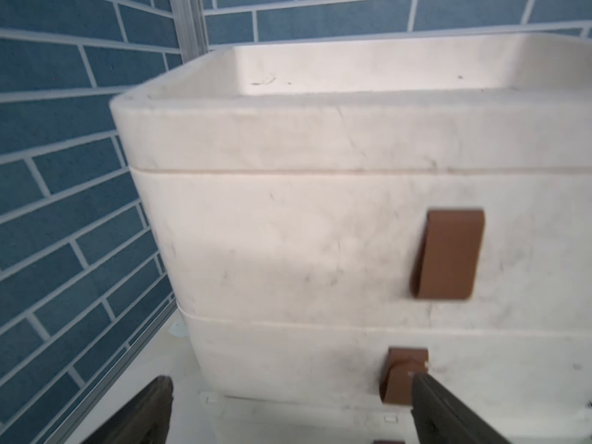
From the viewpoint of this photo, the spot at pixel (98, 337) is 12.1 in away.
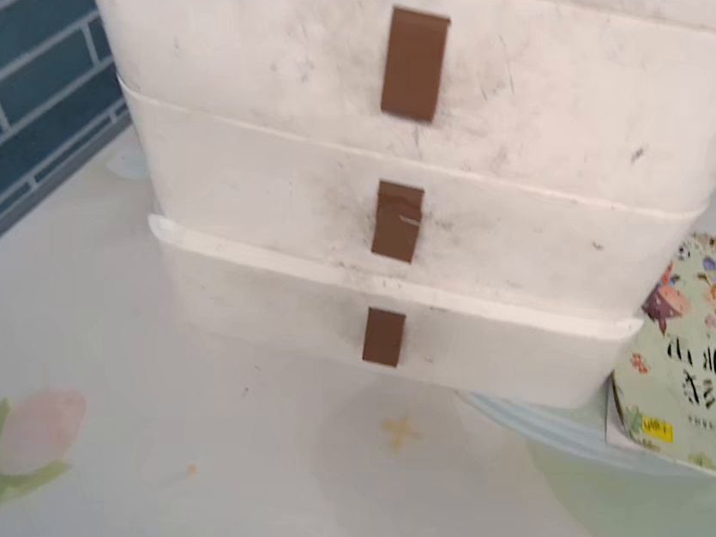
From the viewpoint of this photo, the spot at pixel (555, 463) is 12.8 in away.
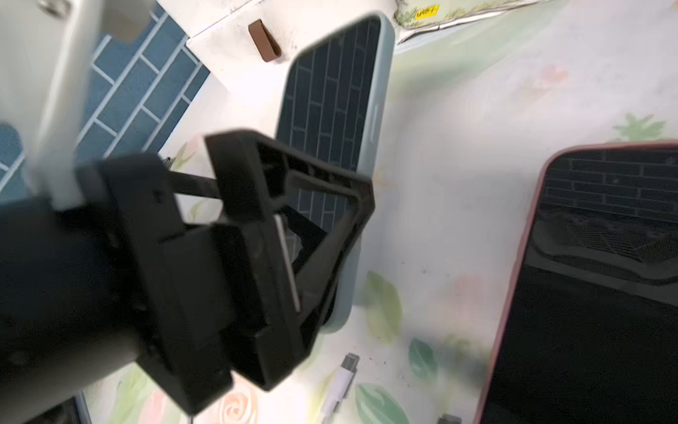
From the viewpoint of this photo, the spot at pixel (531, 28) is 9.3 in away.
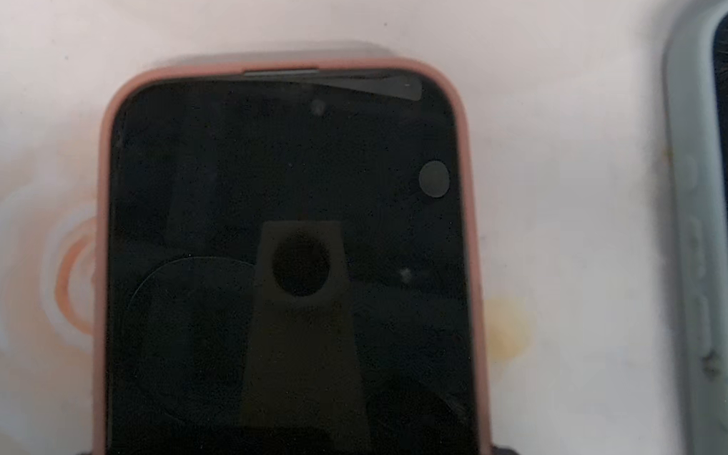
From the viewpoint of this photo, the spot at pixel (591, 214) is 4.3 in away.
